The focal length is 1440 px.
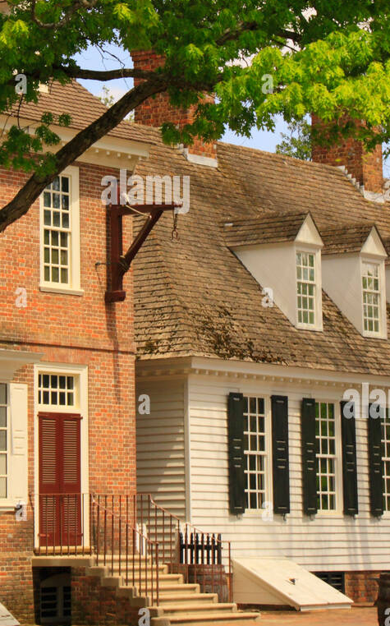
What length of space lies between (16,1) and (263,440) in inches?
547

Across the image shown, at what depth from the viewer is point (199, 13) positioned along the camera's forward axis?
49.3 feet

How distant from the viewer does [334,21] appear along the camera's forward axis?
15.0 m

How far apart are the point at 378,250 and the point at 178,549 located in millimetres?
9143

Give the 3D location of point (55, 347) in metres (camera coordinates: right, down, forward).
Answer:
(-2.19, 0.55, 22.57)

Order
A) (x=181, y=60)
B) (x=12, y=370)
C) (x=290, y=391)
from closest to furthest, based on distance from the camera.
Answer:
(x=181, y=60) < (x=12, y=370) < (x=290, y=391)

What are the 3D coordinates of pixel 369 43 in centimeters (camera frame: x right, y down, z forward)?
(170, -261, 1391)

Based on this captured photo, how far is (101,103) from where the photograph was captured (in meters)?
24.9

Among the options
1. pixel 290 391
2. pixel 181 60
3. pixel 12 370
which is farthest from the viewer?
pixel 290 391

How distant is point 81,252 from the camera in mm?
23308

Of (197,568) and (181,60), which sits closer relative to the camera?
(181,60)

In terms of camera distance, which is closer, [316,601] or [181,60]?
[181,60]

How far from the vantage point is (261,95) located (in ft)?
44.8

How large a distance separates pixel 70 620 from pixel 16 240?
592cm

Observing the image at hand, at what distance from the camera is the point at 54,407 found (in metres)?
22.6

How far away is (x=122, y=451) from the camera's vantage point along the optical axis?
2361 cm

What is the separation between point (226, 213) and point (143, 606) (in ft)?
34.1

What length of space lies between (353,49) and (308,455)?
14210mm

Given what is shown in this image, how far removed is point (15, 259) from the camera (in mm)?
22063

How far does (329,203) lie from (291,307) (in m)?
6.04

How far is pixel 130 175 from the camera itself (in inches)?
960

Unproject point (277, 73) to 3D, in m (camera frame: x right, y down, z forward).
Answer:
(0.78, -2.27, 13.55)
